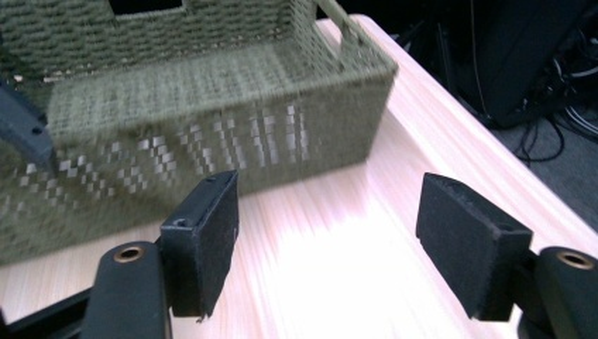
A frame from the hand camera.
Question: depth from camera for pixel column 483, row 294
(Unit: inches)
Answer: Estimated at 2.8 inches.

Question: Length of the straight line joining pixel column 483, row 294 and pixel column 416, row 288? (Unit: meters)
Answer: They're about 0.198 meters apart.

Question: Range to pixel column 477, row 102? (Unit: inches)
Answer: It's roughly 47.5 inches from the lens.

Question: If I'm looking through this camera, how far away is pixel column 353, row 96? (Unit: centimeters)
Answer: Close to 24.4 centimeters.

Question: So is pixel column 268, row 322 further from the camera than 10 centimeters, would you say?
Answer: yep

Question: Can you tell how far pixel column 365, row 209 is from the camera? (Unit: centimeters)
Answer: Its depth is about 29.4 centimeters.

